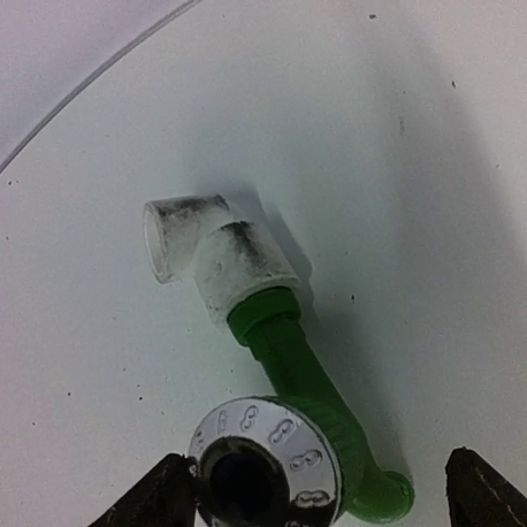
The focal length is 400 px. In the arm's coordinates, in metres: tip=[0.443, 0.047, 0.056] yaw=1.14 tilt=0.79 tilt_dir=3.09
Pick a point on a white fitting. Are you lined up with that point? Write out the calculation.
White fitting: pixel (197, 235)
Going straight down, the gripper lands at: (327, 475)
Offset right in the picture ≈ -0.071 m
Offset up in the picture ≈ 0.086 m
Picture right, in the arm's axes = (cos(yaw), sin(yaw)) = (cos(1.14), sin(1.14)) = (0.418, 0.909)
Picture up, in the arm's axes = (-sin(yaw), cos(yaw)) = (-0.909, 0.418)
Move = offset right × picture right + offset up × picture up = -0.071 × (0.418, 0.909) + 0.086 × (-0.909, 0.418) = (-0.108, -0.029) m
Goal = tip + move = (0.443, 0.047) + (-0.108, -0.029) = (0.335, 0.018) m
Length of the move = √((-0.108)² + (-0.029)²) = 0.112 m
Lined up (within 0.02 m)? 0.112 ≥ 0.02, so no
